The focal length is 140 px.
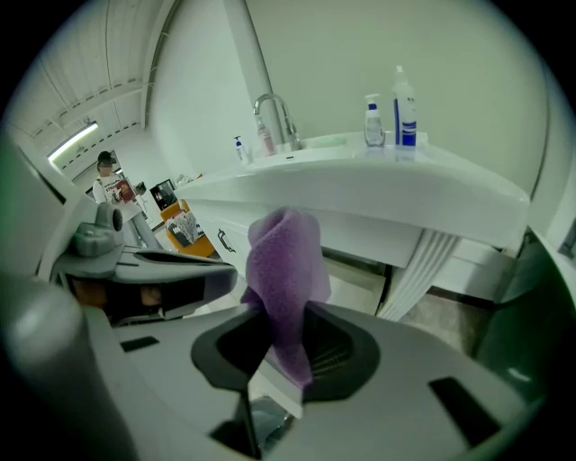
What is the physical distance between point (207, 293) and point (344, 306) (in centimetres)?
27.6

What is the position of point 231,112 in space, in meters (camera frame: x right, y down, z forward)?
(-0.364, -0.757, 0.656)

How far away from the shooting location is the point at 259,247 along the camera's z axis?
0.303ft

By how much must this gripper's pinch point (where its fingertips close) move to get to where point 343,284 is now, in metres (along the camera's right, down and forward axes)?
(0.133, 0.071, 0.190)

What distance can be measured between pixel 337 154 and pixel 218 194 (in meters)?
0.372

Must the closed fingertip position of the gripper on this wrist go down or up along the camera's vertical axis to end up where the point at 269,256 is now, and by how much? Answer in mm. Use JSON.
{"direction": "up", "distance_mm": 37}

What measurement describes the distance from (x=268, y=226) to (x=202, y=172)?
5.650 ft

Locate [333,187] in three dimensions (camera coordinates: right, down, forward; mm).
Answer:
(40, -40, 117)

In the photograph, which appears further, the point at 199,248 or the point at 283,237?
the point at 199,248

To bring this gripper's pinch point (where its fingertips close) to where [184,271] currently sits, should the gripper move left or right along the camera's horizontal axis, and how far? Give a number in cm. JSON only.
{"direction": "left", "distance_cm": 6.6}

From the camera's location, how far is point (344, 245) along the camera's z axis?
0.657 feet

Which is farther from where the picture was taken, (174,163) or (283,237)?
(174,163)

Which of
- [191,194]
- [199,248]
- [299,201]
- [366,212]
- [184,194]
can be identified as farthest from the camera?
[199,248]

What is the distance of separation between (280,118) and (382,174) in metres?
0.917

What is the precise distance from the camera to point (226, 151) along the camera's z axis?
0.905 meters

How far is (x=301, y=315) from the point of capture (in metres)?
0.085

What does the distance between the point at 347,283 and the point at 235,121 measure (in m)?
1.030

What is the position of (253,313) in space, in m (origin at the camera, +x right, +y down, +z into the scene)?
(-0.023, 0.052, 0.077)

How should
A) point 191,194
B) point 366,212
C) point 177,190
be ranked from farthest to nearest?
point 177,190 → point 191,194 → point 366,212

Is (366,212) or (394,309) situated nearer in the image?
(366,212)

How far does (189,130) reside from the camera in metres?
1.017

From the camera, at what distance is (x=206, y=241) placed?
1070 mm

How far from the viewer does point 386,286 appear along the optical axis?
249mm

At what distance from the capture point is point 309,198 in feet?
0.459

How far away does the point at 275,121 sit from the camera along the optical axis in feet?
2.323

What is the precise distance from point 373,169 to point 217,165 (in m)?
1.350

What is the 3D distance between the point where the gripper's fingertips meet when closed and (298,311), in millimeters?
26
